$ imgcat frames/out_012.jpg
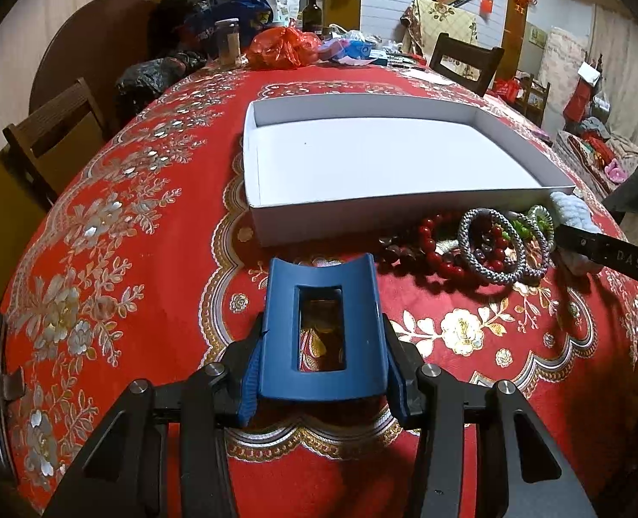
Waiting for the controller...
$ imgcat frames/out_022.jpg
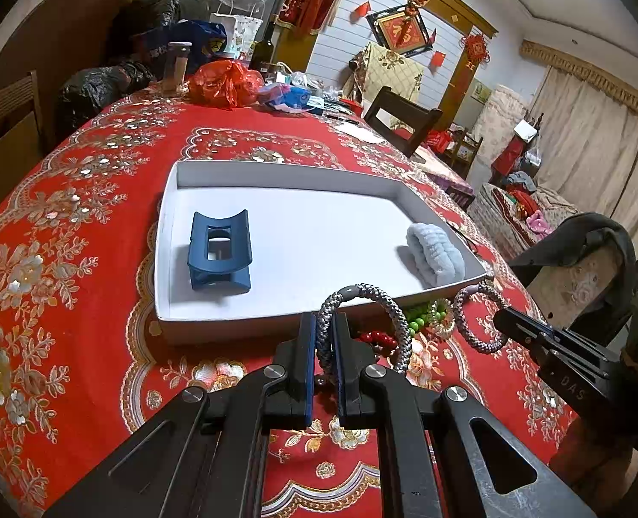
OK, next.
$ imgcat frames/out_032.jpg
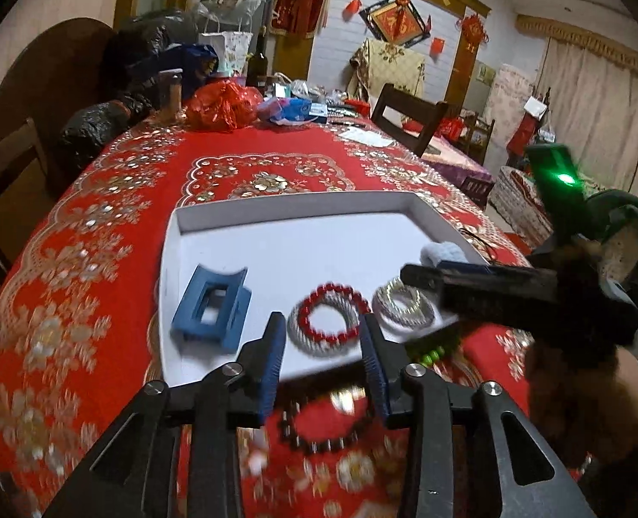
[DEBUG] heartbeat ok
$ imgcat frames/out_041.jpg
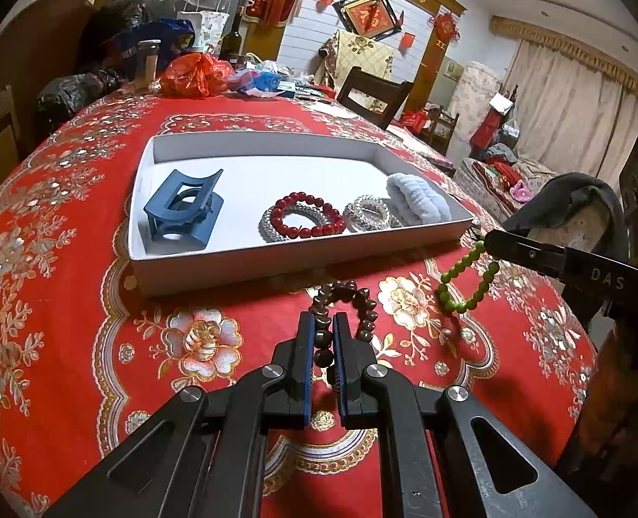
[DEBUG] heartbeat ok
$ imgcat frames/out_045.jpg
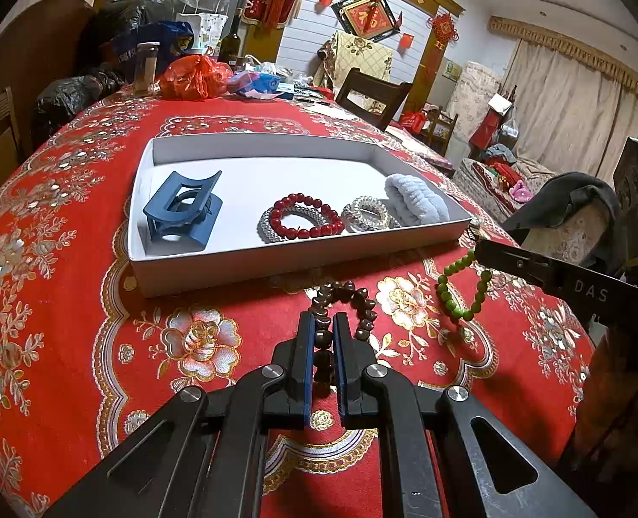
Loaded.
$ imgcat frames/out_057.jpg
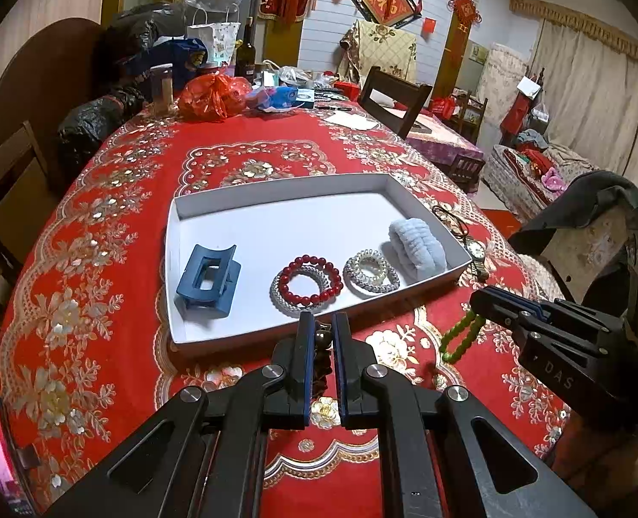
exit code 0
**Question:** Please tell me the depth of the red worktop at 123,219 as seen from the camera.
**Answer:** 31.6 cm

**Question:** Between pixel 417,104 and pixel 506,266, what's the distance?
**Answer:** 61.5 cm

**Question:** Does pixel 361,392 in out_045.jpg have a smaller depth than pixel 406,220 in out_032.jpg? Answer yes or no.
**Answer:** Yes

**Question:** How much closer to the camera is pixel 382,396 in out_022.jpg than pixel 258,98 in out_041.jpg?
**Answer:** 58.0 cm

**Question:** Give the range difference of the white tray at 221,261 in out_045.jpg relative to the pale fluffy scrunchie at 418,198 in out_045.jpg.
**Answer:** -12.4 cm

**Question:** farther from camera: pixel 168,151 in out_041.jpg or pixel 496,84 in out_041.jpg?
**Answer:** Pixel 496,84 in out_041.jpg

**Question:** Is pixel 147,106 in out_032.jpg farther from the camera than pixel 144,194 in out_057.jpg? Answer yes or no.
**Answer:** Yes

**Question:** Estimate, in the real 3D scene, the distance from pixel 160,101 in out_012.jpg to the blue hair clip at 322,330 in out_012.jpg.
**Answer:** 65.0 cm

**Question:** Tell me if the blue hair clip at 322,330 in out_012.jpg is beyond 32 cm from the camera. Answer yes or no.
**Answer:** No

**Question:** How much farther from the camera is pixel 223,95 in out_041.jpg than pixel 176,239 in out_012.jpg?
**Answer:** 43.2 cm

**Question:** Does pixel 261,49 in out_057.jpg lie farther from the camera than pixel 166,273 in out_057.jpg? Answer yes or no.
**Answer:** Yes

